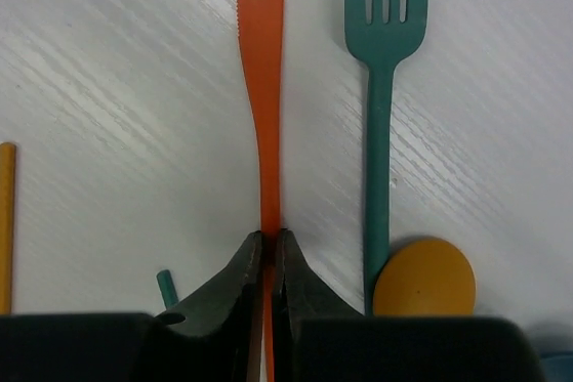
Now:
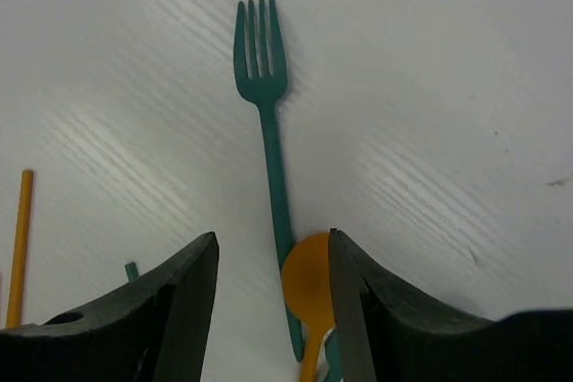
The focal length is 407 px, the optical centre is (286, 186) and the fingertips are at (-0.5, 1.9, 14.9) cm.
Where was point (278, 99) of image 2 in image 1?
[402, 59]
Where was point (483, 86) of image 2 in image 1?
out of view
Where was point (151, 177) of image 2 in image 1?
[191, 158]
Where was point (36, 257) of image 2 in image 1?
[27, 260]
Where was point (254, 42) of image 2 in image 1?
out of view
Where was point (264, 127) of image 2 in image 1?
[374, 98]
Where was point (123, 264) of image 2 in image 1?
[155, 273]
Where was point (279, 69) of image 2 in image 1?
[415, 12]
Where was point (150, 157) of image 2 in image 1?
[191, 131]
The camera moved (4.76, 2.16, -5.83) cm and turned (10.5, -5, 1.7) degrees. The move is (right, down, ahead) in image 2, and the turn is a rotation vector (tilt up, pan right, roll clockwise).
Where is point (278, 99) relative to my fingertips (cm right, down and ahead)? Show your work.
In image 1: (402, 59)
Lens distortion: small
Corrected for the turn = (402, 59) rotated by (-10.5, 5, -1.7) degrees = (433, 131)
Disparity in x = 433 − 278 = 155 px
Pixels from centre = 433 − 286 = 147 px
Depth = (focal length × move right − pixels from centre × move ahead) ÷ disparity = (407 × 4.76 − 147 × (-5.83)) ÷ 155 = (1937.32 − (-857.01)) ÷ 155 = 2794.33 ÷ 155 = 18.0 cm
Right of the camera = (x − centre x) × depth ÷ focal length = (278 − 286) × 18.0 ÷ 407 = -0.4 cm
Down from the camera = (y − centre y) × depth ÷ focal length = (99 − 186) × 18.0 ÷ 407 = -3.8 cm
From the fingertips = (right, down, depth) − fingertips = (-0.4, -3.8, 18.0) − (-0.5, 1.9, 14.9) = (0.1, -5.7, 3.1) cm
Would closing now pinch that exact spot? no
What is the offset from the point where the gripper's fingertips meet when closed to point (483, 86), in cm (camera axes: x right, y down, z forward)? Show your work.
In image 1: out of view, so can't triangulate
Estimated depth ≈ 17.8 cm
Right of the camera = (x − centre x) × depth ÷ focal length = (483 − 286) × 17.8 ÷ 407 = 8.6 cm
Down from the camera = (y − centre y) × depth ÷ focal length = (86 − 186) × 17.8 ÷ 407 = -4.4 cm
From the fingertips = (right, down, depth) − fingertips = (8.6, -4.4, 17.8) − (-0.5, 1.9, 14.9) = (9.1, -6.3, 2.9) cm
Would closing now pinch that exact spot? no
